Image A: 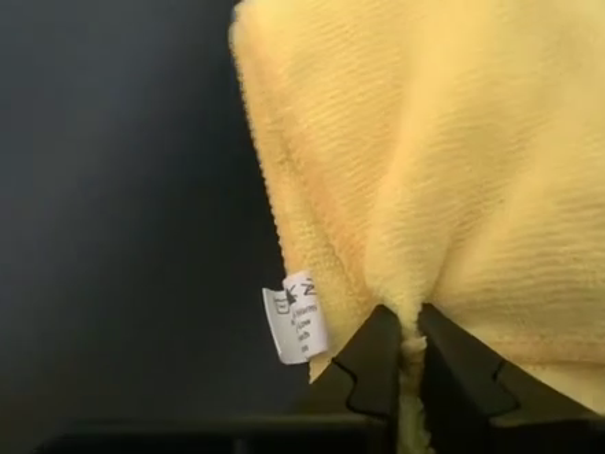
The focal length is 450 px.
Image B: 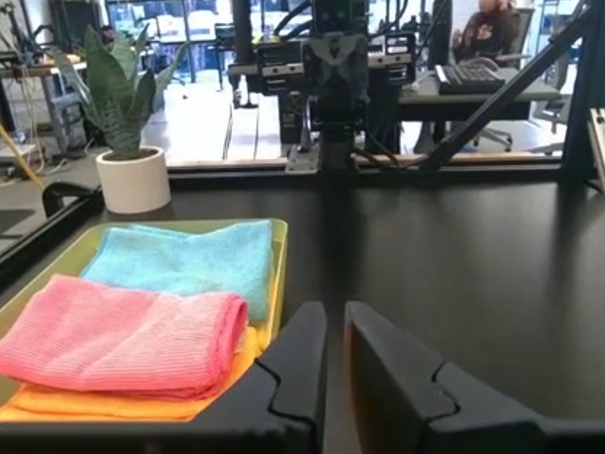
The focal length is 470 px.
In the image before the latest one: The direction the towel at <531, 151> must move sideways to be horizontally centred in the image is left.
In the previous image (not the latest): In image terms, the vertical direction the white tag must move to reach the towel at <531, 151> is up.
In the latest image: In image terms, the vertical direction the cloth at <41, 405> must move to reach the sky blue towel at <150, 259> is up.
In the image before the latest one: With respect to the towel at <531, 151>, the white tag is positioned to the left in the frame.
